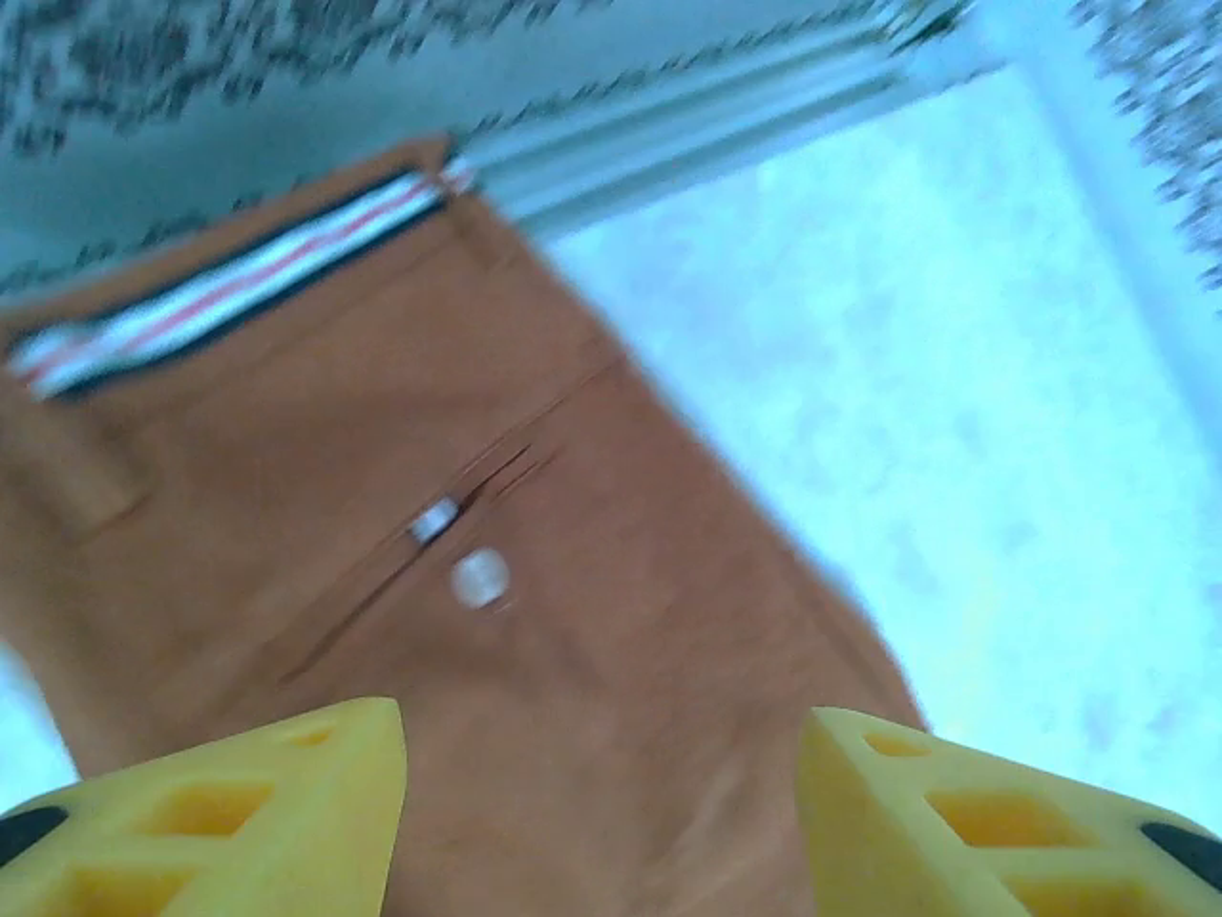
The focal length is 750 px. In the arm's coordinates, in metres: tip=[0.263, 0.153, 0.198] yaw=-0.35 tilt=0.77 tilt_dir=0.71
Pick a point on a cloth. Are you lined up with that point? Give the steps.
Cloth: pixel (329, 457)
Going straight down, the gripper lands at: (379, 663)
Offset right in the picture ≈ -0.020 m
Offset up in the picture ≈ 0.067 m
Picture right, in the arm's axes = (cos(yaw), sin(yaw)) = (cos(-0.35), sin(-0.35)) = (0.939, -0.343)
Picture up, in the arm's axes = (-sin(yaw), cos(yaw)) = (0.343, 0.939)
Move = offset right * picture right + offset up * picture up = -0.020 * (0.939, -0.343) + 0.067 * (0.343, 0.939) = (0.004, 0.070) m
Goal = tip + move = (0.263, 0.153) + (0.004, 0.070) = (0.267, 0.223) m
Distance to move = sqrt(0.004^2 + 0.070^2) = 0.070 m
Lined up (within 0.02 m)? 0.070 >= 0.02, so no
